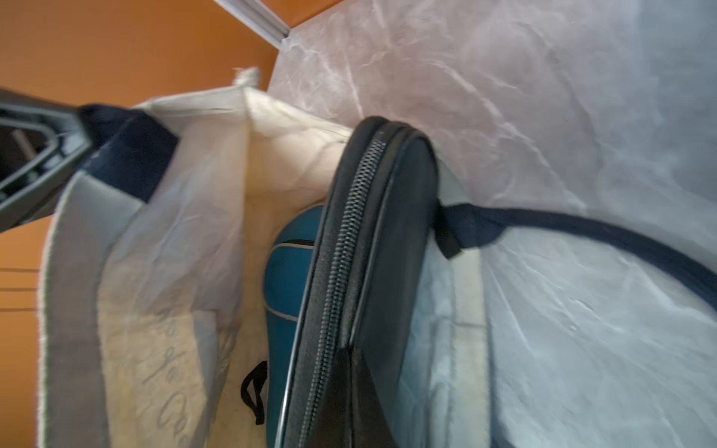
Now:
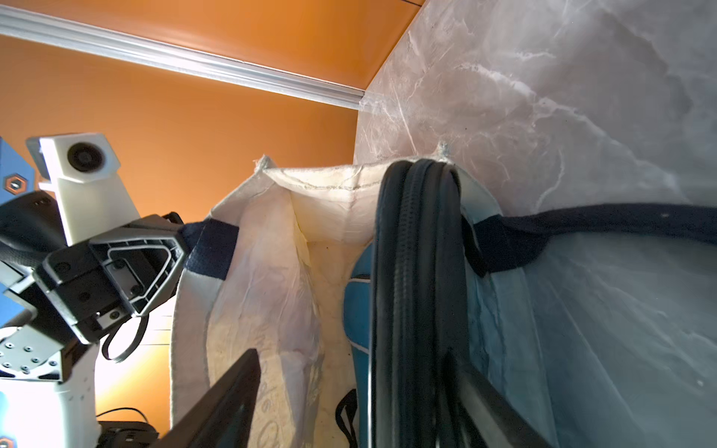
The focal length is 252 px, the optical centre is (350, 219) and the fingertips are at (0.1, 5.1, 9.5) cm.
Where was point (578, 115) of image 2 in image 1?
[533, 146]
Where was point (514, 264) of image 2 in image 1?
[473, 245]
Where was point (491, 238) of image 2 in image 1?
[458, 221]
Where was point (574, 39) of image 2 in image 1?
[541, 88]
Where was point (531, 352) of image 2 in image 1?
[479, 311]
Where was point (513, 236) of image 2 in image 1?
[477, 223]
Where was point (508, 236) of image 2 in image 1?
[473, 221]
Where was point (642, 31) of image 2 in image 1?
[586, 105]
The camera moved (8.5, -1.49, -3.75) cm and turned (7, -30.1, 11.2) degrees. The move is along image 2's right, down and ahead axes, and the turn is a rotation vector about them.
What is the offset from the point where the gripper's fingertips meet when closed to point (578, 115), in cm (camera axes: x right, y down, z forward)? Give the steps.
In image 1: (533, 146)
Lens distortion: small
Without the rotation = (533, 146) rotated by (-7, 30.1, -11.2) degrees = (841, 49)
Parallax in x = 841 - 578 = 263 px
Pixels from centre = 841 - 350 = 491 px
Depth = (focal length · move right - pixels from centre · move ahead) / parallax = (252 · 8.5 - 491 · (-3.75)) / 263 = (2142 - (-1841.25)) / 263 = 3983.25 / 263 = 15.1 cm
Right of the camera ≈ 13.7 cm
Down from the camera ≈ -5.8 cm
Offset = (right, down, depth) - fingertips = (13.7, -5.8, 15.1) - (0.1, 5.1, 9.5) = (13.6, -10.9, 5.6) cm
Would closing now pinch that exact spot? no
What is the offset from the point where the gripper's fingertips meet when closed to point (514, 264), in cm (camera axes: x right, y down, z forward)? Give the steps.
In image 1: (473, 245)
Lens distortion: small
Without the rotation = (473, 245) rotated by (-7, 30.1, -11.2) degrees = (741, 244)
Parallax in x = 741 - 514 = 227 px
Pixels from centre = 741 - 350 = 391 px
Depth = (focal length · move right - pixels from centre · move ahead) / parallax = (252 · 8.5 - 391 · (-3.75)) / 227 = (2142 - (-1466.25)) / 227 = 3608.25 / 227 = 15.9 cm
Right of the camera = (x - centre x) · depth / focal length = (514 - 350) · 15.9 / 252 = 10.3 cm
Down from the camera = (y - centre y) · depth / focal length = (264 - 219) · 15.9 / 252 = 2.8 cm
Offset = (right, down, depth) - fingertips = (10.3, 2.8, 15.9) - (0.1, 5.1, 9.5) = (10.2, -2.3, 6.4) cm
Would closing now pinch that exact spot? no
